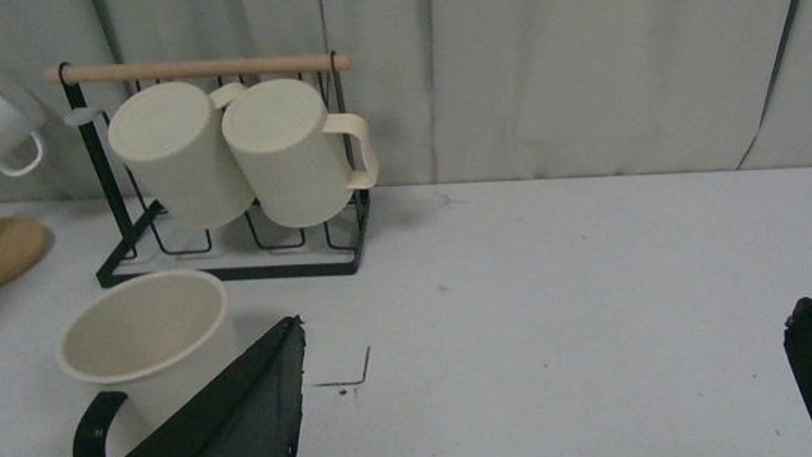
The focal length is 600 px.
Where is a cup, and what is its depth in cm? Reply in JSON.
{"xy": [281, 133], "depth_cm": 42.1}
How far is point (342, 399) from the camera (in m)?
0.406
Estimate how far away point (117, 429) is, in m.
0.327
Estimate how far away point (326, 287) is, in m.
0.509
